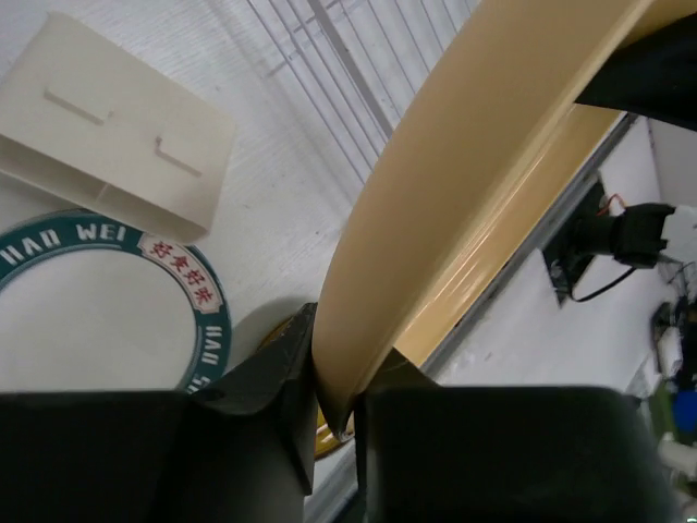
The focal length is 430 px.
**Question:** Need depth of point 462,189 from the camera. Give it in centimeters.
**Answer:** Approximately 7.1 centimeters.

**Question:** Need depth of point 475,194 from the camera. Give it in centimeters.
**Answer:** Approximately 7.0 centimeters.

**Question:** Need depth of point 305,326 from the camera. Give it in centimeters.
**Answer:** Approximately 12.0 centimeters.

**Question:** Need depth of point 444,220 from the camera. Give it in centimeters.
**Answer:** Approximately 7.3 centimeters.

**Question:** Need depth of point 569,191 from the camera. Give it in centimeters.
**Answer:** Approximately 66.8 centimeters.

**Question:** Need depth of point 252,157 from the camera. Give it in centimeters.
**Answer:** Approximately 35.6 centimeters.

